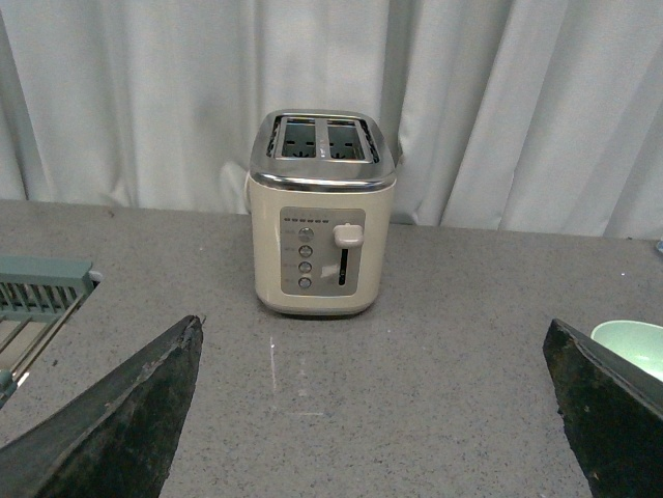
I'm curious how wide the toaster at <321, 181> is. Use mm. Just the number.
140
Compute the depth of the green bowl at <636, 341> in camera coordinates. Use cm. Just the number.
43.9
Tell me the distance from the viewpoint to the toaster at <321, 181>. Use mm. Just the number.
388
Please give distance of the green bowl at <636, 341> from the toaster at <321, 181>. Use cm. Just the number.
37.7
